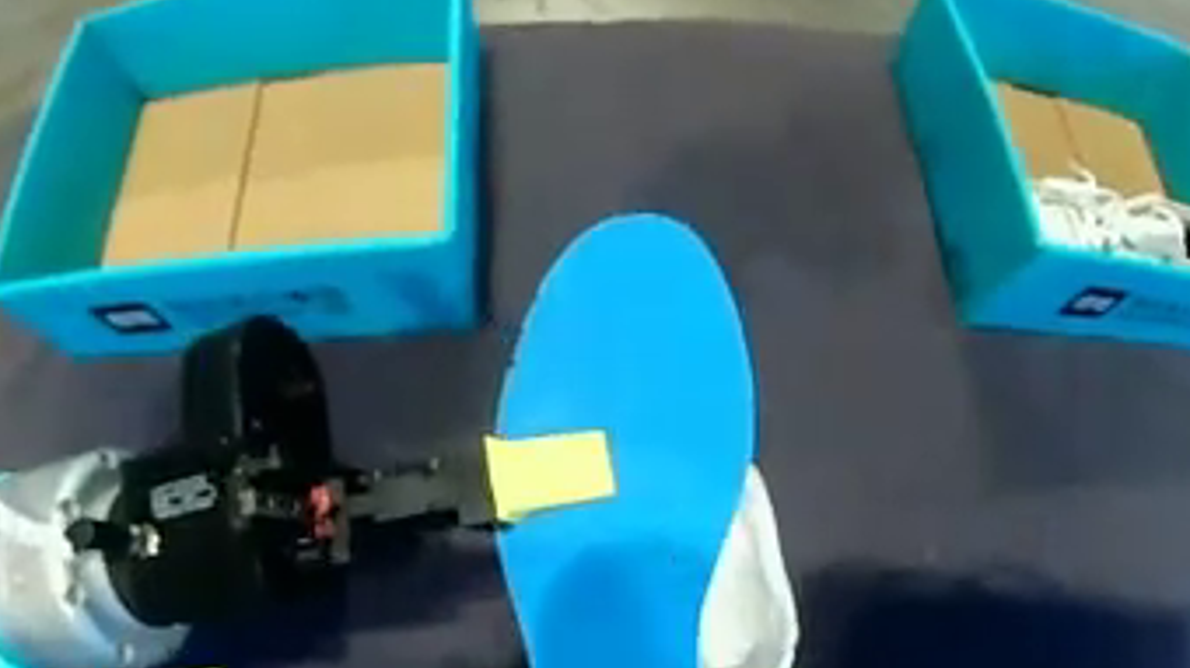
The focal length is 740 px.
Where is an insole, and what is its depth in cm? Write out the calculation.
Location: (635, 344)
Opposite edges: (502, 556), (715, 556)
Apparent span = 715 - 502 = 213 px
Physical span: about 7.2 cm
Depth = focal length * physical span / apparent span = 740 * 7.2 / 213 = 25.0 cm
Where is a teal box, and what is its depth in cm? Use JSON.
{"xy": [978, 29], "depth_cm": 53.3}
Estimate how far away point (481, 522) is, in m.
0.23
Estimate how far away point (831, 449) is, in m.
0.52
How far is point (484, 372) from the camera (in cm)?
55.4
